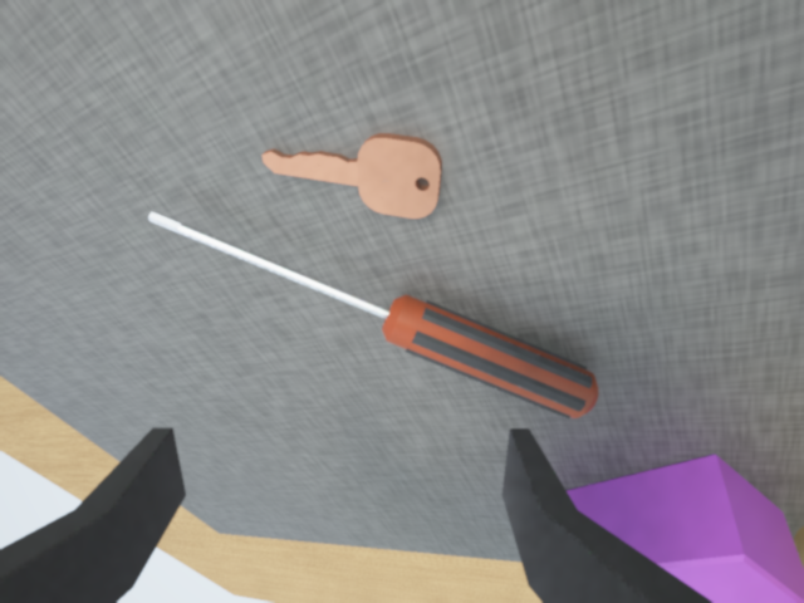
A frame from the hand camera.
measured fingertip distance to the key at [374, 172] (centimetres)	7
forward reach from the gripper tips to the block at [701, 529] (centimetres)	4
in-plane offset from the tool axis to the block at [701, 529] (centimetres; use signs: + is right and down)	+12, +7
